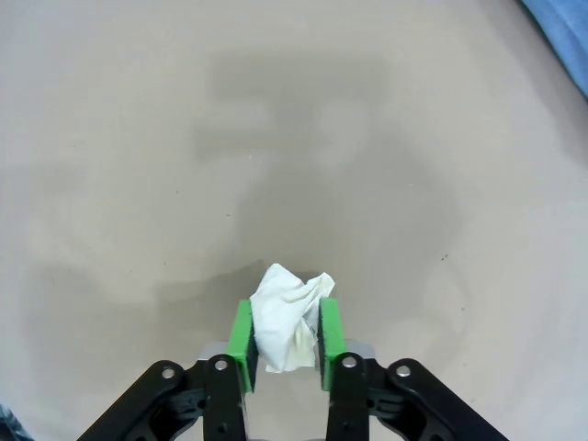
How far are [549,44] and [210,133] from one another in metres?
0.194

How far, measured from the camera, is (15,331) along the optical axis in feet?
0.543

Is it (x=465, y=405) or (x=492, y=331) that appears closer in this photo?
(x=465, y=405)

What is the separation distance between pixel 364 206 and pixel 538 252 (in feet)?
0.385

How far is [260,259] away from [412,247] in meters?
0.074

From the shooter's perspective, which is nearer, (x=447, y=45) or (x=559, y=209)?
(x=447, y=45)

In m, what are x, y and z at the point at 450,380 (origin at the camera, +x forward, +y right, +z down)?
(0.183, 0.101, 0.099)

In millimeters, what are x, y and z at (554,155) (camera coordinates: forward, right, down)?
(146, 149, -41)

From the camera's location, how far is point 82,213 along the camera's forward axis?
0.147 metres

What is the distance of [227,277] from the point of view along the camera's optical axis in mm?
158

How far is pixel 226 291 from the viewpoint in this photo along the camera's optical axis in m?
0.160

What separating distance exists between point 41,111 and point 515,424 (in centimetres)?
40.6

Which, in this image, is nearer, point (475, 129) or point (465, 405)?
point (465, 405)

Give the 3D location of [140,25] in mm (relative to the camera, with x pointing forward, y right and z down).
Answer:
(124, -72, -94)

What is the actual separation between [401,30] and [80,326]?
233mm

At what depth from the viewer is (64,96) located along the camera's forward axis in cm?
13.0

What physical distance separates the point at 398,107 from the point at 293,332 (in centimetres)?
10.8

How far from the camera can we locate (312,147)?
0.143 metres

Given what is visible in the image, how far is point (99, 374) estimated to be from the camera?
174 millimetres

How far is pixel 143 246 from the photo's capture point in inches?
6.00

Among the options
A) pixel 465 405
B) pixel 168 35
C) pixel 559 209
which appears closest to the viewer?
pixel 465 405

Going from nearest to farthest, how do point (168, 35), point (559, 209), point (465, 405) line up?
point (465, 405) → point (168, 35) → point (559, 209)

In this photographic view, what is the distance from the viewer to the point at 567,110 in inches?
5.47
